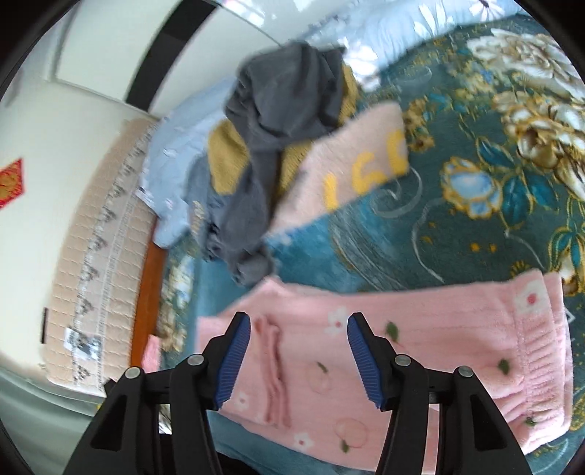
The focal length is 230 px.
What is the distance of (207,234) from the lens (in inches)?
19.58

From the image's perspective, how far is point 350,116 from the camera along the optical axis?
14.06 inches

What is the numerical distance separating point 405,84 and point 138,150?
1490 millimetres

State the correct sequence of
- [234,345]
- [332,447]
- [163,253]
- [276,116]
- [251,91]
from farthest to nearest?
[163,253]
[251,91]
[276,116]
[332,447]
[234,345]

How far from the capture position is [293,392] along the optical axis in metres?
0.255

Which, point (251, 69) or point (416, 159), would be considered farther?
point (251, 69)

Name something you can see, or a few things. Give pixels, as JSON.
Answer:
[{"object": "padded headboard", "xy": [98, 256]}]

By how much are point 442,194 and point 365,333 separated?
0.214m

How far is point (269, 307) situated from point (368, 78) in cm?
49.5

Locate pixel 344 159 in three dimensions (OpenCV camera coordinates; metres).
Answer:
(0.070, -0.143, 0.303)

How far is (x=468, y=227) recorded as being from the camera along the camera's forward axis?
18.5cm

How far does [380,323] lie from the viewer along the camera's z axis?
0.708ft

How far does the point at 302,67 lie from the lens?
28.6 cm

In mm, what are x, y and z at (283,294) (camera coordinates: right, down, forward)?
(-18, 51, 308)

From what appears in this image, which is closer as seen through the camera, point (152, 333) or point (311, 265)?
point (311, 265)

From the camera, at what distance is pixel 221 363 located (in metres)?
0.075

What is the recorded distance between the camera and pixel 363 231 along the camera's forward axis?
0.289 m

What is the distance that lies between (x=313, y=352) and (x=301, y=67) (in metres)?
0.439
